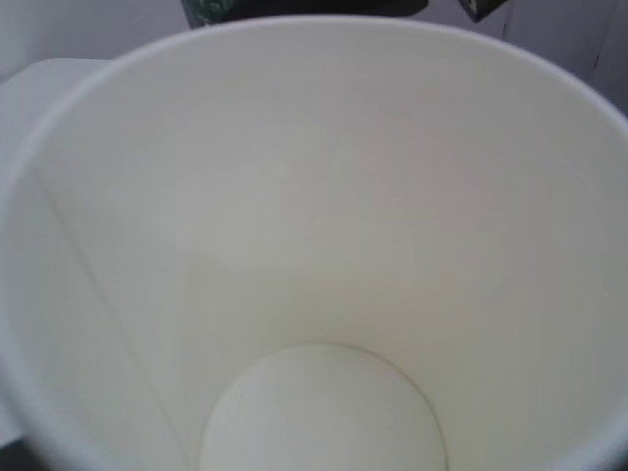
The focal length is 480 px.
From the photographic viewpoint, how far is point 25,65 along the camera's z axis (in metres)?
0.594

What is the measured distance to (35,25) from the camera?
0.579m
